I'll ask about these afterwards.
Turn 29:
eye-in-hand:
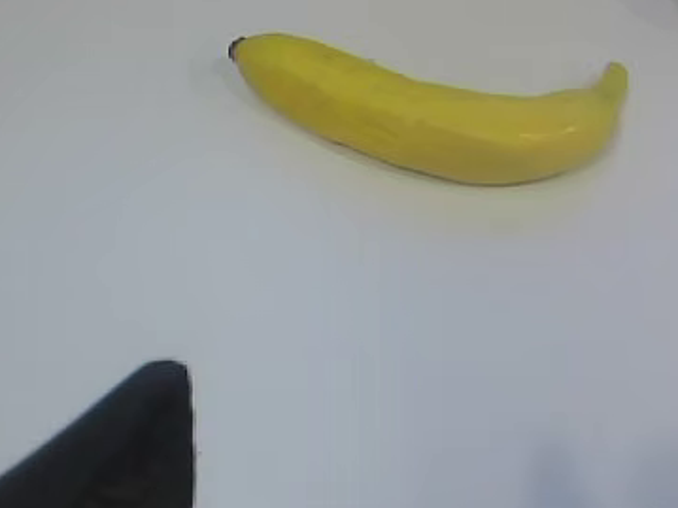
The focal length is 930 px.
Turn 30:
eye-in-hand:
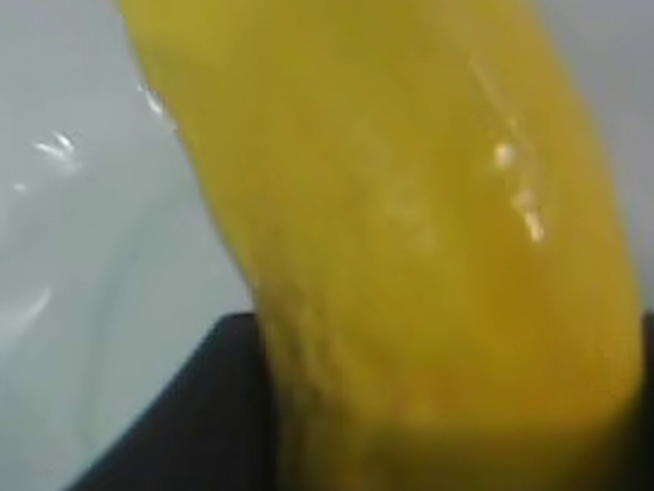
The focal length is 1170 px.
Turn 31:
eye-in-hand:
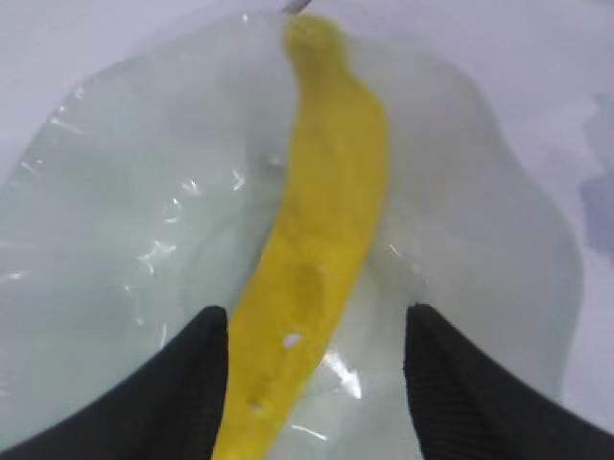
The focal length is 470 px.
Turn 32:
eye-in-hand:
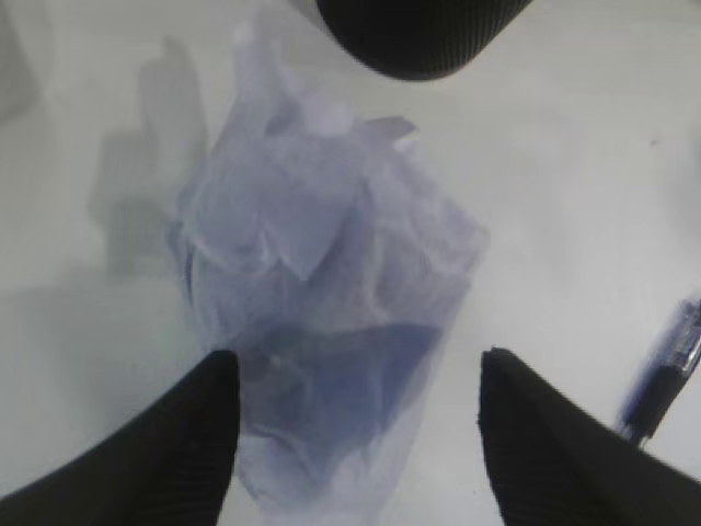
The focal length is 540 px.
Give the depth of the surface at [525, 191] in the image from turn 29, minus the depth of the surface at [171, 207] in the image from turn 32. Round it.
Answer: 25 cm
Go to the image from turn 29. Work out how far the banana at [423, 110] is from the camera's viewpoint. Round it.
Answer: 41 cm
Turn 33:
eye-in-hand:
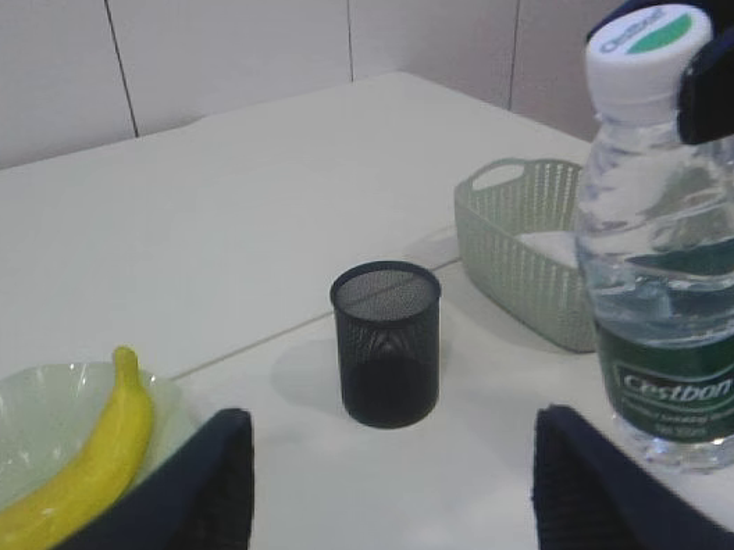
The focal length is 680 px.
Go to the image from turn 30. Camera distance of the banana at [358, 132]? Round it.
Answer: 10 cm
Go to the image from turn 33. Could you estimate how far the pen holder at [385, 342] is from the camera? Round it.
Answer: 49 cm
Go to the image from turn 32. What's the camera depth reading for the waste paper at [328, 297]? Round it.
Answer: 12 cm
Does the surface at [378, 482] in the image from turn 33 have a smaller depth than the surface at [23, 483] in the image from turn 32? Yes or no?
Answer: no
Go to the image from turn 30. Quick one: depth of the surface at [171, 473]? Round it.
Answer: 9 cm
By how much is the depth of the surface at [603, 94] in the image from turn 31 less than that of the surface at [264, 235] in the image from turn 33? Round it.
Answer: 59 cm
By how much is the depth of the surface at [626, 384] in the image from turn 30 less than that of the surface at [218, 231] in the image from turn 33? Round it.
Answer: 70 cm
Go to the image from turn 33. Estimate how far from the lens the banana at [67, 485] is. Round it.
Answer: 45 cm
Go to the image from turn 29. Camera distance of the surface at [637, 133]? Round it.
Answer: 45 cm
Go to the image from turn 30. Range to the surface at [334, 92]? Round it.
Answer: 10 cm
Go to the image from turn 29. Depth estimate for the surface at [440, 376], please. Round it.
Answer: 38 cm
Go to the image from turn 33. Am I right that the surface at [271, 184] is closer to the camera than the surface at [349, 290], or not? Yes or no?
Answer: no
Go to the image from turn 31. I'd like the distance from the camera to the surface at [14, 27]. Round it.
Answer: 25 cm
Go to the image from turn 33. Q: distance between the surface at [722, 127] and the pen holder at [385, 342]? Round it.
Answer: 32 cm
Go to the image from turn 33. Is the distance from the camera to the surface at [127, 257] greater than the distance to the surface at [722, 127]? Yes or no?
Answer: yes
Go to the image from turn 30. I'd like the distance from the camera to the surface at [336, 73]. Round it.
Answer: 10 cm
